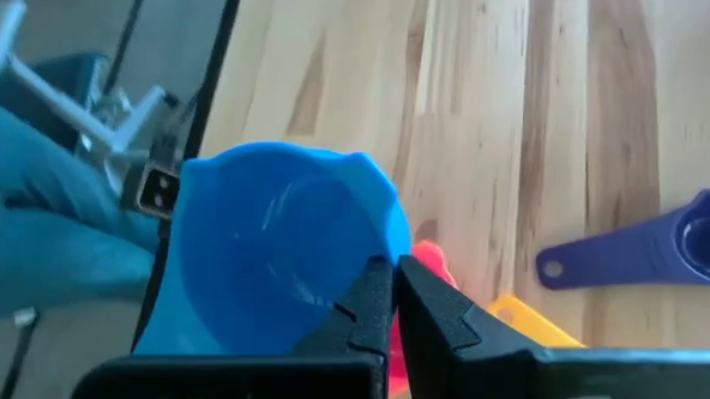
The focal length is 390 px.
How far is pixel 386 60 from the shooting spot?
0.366 meters

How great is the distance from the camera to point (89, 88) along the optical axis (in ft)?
4.010

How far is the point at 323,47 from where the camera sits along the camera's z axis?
398 millimetres

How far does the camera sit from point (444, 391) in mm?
64

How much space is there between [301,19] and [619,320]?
394 millimetres

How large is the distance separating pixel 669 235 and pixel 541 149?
0.100m

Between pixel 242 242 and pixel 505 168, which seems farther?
pixel 505 168

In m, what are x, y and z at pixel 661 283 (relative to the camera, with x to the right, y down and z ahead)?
(0.185, 0.051, 0.230)

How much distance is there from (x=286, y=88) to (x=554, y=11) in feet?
0.828

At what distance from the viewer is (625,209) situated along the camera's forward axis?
262mm

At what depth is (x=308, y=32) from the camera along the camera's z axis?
16.16 inches

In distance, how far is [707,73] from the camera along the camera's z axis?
269 millimetres

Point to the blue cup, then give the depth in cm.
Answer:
[281,248], 14.0 cm

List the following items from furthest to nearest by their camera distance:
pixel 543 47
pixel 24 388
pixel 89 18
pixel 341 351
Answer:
pixel 89 18, pixel 24 388, pixel 543 47, pixel 341 351

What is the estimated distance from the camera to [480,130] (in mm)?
315

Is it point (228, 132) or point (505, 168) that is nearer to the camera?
point (505, 168)

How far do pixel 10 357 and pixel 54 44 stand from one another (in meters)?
1.659

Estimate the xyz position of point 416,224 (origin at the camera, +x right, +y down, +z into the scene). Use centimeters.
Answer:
(4.9, 2.0, 31.1)
